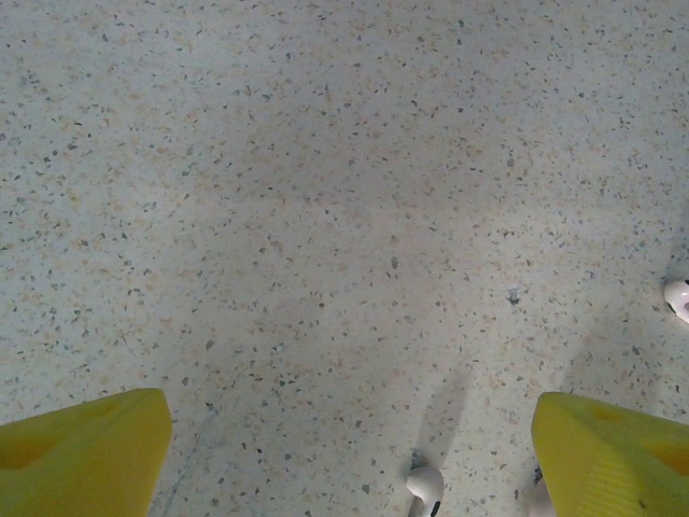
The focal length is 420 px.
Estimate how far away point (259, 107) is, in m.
0.211
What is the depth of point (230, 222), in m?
0.201
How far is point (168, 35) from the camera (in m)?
0.211
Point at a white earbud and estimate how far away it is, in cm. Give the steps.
Position in the image: (424, 481)
Opposite edges: (410, 491), (443, 491)
Size in pixels = 443 - 410 = 33 px
Real size ≈ 1.4 cm
Depth = focal length · real size / size in pixels = 420 · 1.4 / 33 = 17.8 cm
